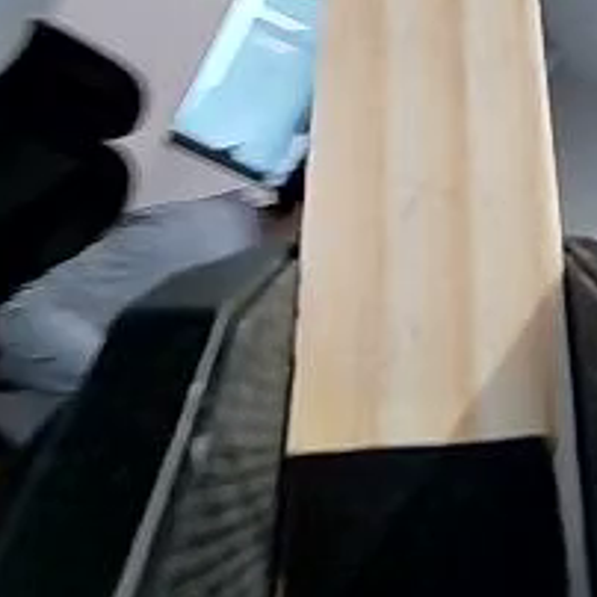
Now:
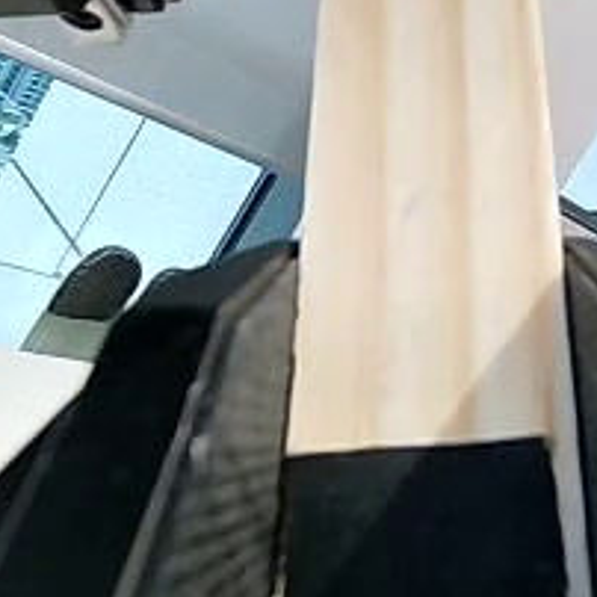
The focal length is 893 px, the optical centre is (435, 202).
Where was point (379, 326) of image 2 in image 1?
moved
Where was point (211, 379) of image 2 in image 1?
on the gripper
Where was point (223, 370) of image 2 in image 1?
on the gripper
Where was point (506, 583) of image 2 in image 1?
on the gripper
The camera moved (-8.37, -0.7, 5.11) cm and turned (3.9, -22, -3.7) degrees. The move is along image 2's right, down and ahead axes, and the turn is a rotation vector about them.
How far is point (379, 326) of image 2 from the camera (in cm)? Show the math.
In image 1: it moved, so can't triangulate
Depth by eye: about 9.5 cm
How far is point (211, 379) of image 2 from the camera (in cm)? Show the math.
In image 1: it moves with the camera, so can't triangulate
Depth by eye: about 6.8 cm
